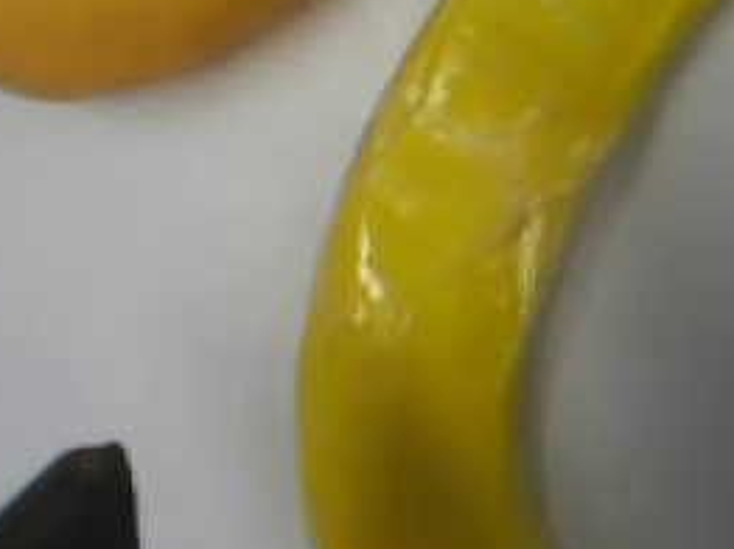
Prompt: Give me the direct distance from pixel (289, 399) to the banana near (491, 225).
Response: 4.7 cm

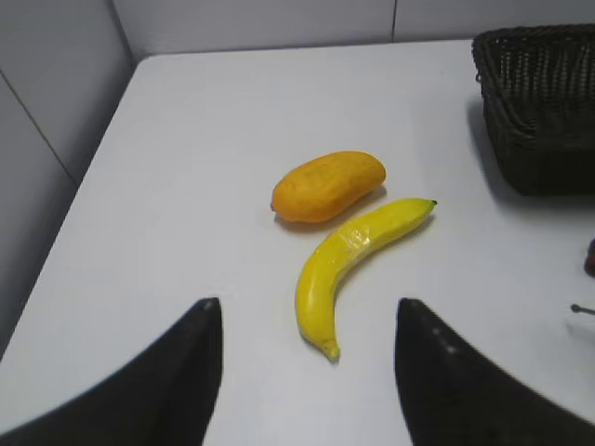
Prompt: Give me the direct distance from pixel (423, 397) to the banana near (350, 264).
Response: 29.9 cm

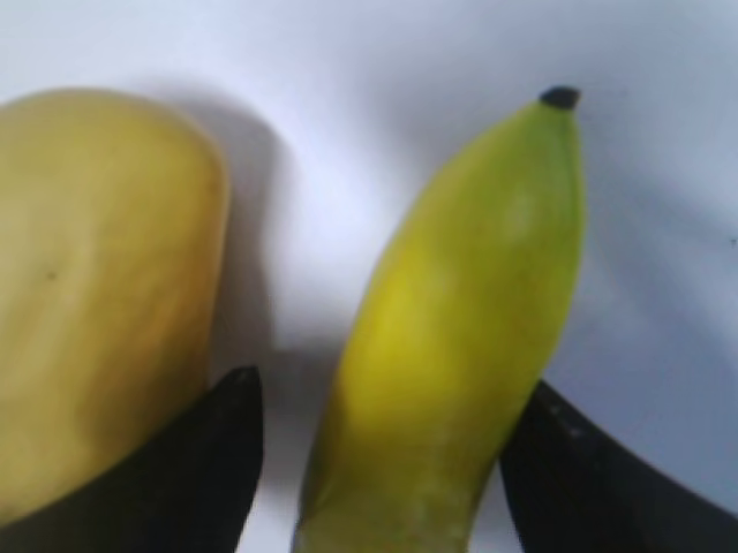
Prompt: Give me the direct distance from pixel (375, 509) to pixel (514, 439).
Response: 3.2 cm

